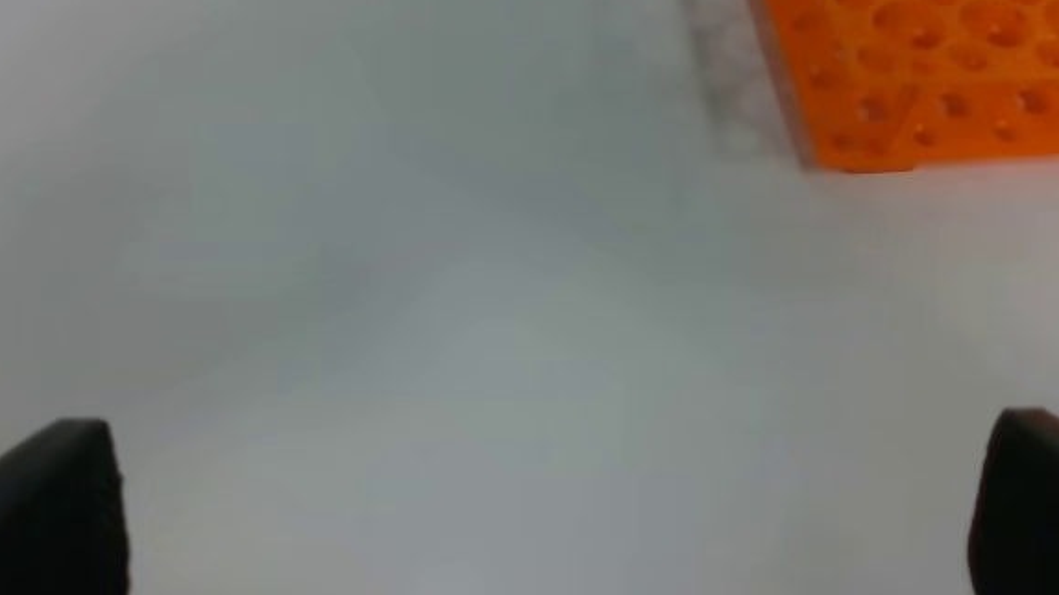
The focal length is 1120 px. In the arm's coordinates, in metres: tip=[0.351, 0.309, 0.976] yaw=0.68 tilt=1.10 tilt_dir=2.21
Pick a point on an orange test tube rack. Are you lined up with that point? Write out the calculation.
Orange test tube rack: pixel (928, 0)
Where the gripper would land if it went straight down: below the image
Error right in the image ~ 0.194 m
Error up in the image ~ 0.333 m
Image right, in the arm's axes = (cos(yaw), sin(yaw)) = (cos(0.68), sin(0.68)) = (0.778, 0.629)
Image up, in the arm's axes = (-sin(yaw), cos(yaw)) = (-0.629, 0.778)
Move = error right * image right + error up * image up = 0.194 * (0.778, 0.629) + 0.333 * (-0.629, 0.778) = (-0.059, 0.381) m
Goal = tip + move = (0.351, 0.309) + (-0.059, 0.381) = (0.292, 0.690) m
Length of the move = sqrt((-0.059)**2 + 0.381**2) = 0.386 m
Lined up (within 0.02 m)? 0.386 >= 0.02, so no
